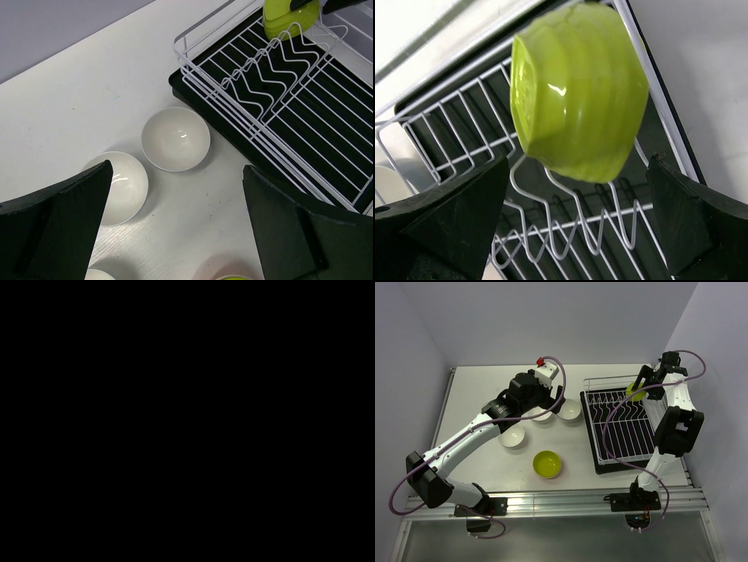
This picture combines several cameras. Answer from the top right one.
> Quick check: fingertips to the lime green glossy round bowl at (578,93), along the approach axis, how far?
~0.6 cm
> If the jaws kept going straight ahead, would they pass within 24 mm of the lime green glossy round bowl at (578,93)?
no
